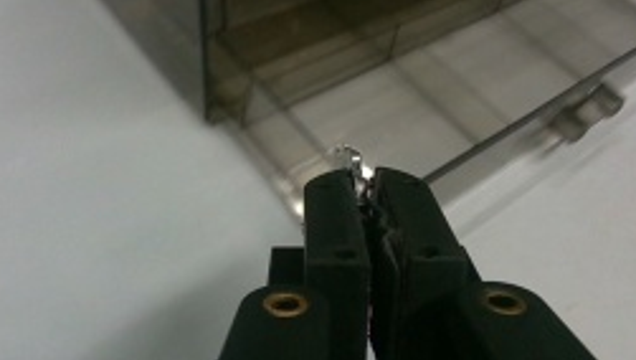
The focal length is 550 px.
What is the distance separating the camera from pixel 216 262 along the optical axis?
0.169 m

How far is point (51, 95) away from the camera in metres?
0.204

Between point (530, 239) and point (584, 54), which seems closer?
point (530, 239)

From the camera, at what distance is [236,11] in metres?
0.173

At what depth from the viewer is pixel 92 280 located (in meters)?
0.161

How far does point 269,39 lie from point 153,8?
0.044 m

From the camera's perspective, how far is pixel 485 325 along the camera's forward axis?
0.065 metres

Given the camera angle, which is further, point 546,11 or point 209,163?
point 546,11

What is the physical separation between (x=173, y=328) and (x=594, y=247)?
0.469 ft

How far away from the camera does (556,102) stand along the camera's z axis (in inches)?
7.60

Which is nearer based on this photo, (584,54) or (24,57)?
(24,57)

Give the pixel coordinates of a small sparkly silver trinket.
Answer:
(350, 160)

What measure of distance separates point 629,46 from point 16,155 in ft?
0.889

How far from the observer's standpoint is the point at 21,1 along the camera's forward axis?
0.235 meters

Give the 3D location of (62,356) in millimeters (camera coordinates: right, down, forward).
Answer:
(-69, 48, 146)

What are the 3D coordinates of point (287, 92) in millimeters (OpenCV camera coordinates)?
(-11, -33, 208)

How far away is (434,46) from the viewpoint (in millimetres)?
245

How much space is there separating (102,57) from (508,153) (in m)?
0.160
